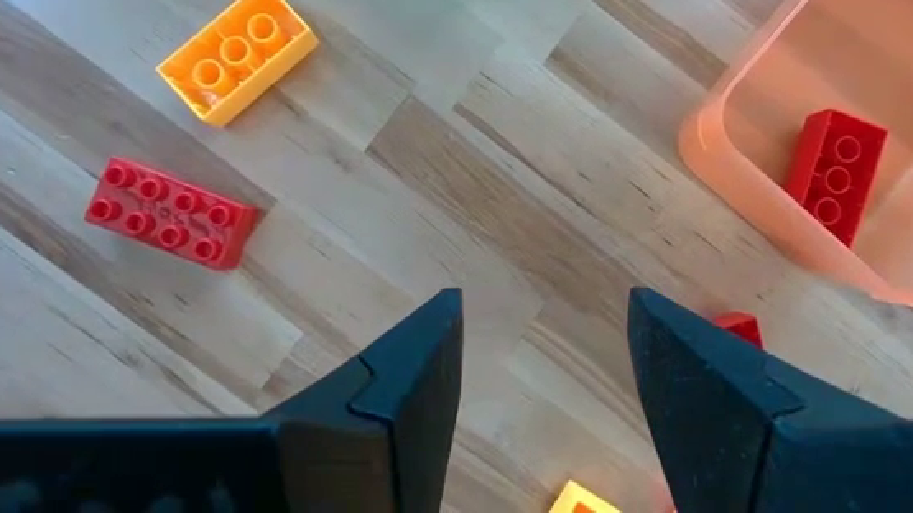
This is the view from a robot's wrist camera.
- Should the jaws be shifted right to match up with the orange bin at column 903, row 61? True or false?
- true
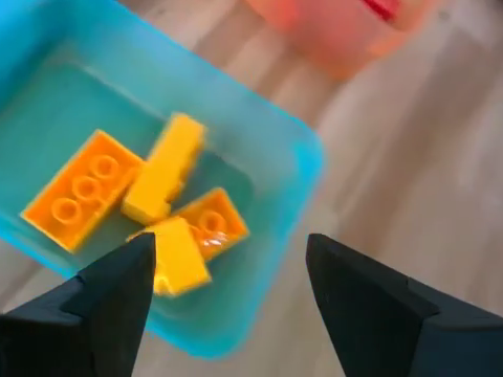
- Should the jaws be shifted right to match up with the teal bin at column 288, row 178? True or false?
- true
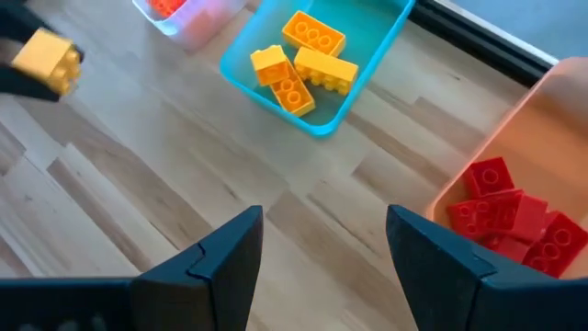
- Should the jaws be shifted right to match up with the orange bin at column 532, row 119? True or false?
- true
